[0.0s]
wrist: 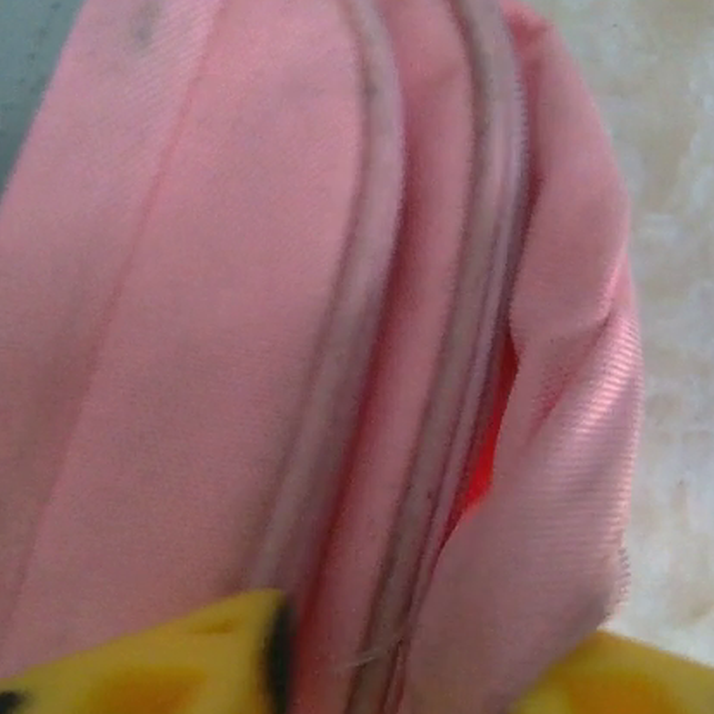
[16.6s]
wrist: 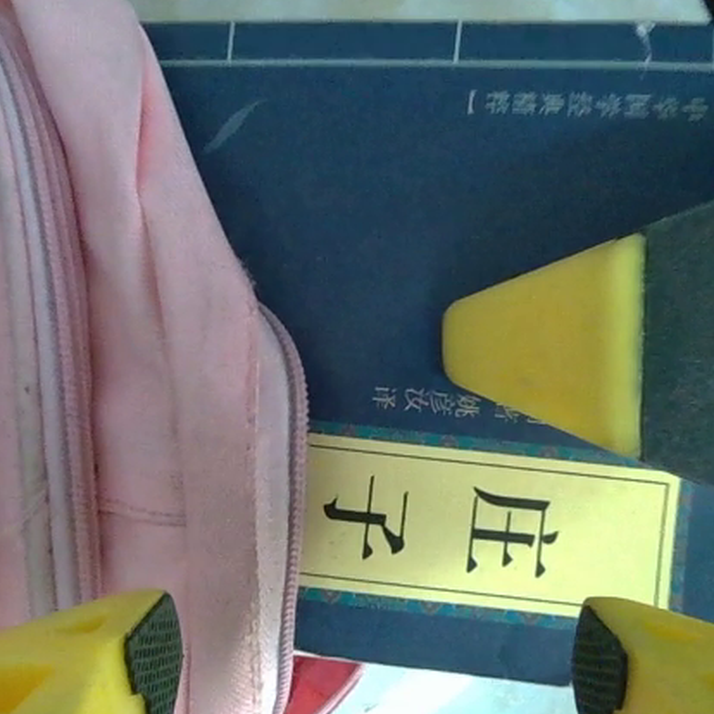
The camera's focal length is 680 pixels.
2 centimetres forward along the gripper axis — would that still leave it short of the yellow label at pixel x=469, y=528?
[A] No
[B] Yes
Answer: B
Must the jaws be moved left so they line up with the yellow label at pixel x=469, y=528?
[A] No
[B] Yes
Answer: A
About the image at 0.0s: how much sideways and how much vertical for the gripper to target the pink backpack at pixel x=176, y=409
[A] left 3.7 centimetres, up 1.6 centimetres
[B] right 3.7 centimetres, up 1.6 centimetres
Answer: A
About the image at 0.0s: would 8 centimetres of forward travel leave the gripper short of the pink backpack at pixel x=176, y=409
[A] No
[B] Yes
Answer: A
